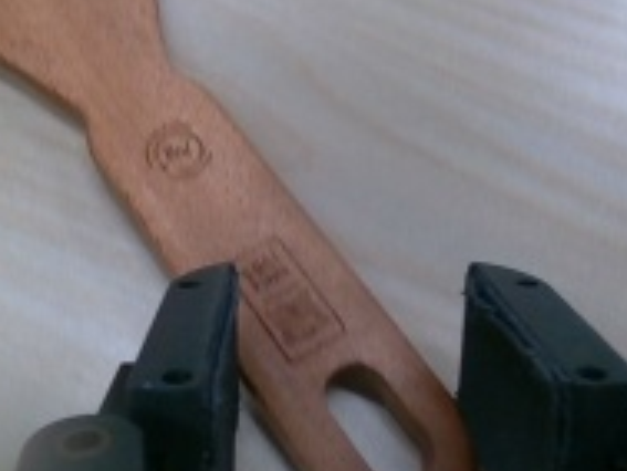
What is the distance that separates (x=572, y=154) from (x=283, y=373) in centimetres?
7.9

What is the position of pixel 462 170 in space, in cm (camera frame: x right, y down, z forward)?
(2.8, -1.2, 13.9)

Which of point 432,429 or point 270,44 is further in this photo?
point 270,44

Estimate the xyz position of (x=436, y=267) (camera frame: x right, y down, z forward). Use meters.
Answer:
(0.022, 0.006, 0.128)

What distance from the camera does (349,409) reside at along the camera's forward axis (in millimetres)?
98

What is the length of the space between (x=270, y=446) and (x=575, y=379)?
0.150 ft

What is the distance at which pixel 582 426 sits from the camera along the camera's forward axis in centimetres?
6.8

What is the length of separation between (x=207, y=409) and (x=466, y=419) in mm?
39

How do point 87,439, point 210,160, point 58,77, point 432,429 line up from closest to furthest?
point 87,439, point 432,429, point 210,160, point 58,77

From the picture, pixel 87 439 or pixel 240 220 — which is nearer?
pixel 87 439

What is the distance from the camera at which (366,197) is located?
0.443 feet

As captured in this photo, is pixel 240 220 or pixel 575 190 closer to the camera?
pixel 240 220

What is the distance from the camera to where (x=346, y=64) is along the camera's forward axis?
0.498 feet

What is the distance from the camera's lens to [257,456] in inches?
3.91

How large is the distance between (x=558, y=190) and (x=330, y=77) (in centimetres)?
5.0

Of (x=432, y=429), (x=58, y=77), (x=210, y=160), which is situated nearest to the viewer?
(x=432, y=429)

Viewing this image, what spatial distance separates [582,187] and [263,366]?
76 millimetres

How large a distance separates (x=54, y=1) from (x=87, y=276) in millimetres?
62

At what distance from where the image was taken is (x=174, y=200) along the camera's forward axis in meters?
0.116

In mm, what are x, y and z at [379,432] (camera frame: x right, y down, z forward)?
(9, 27, 97)

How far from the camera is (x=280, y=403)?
94 millimetres

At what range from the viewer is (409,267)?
0.420 ft

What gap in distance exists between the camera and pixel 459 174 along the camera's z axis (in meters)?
0.139
